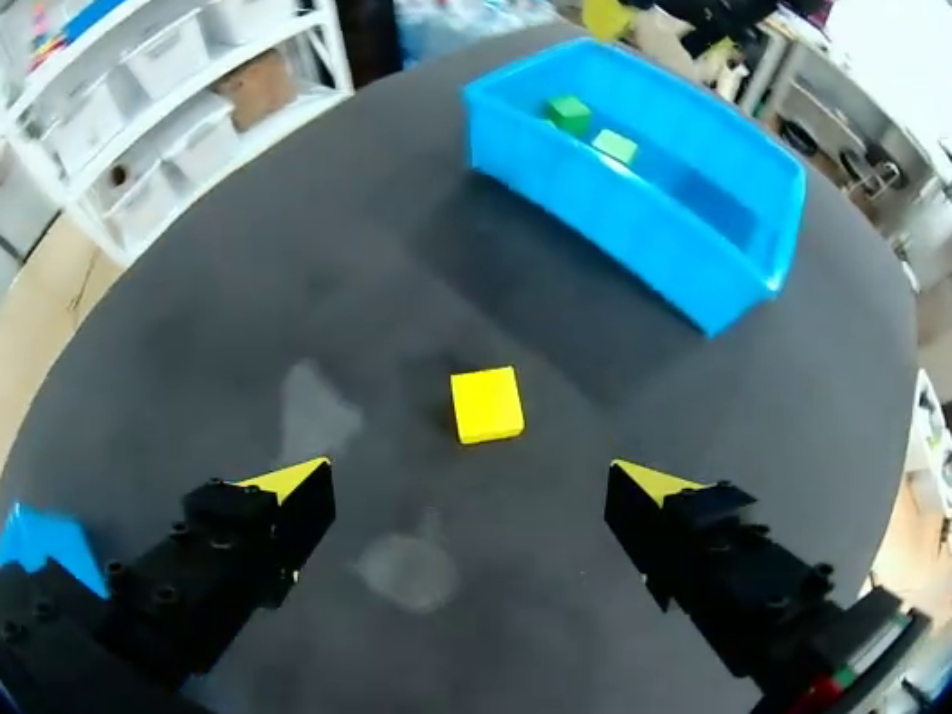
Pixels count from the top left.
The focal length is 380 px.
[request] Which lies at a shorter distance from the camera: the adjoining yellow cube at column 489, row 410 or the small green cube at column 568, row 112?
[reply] the adjoining yellow cube
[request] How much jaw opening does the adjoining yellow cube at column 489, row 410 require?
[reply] approximately 3.0 cm
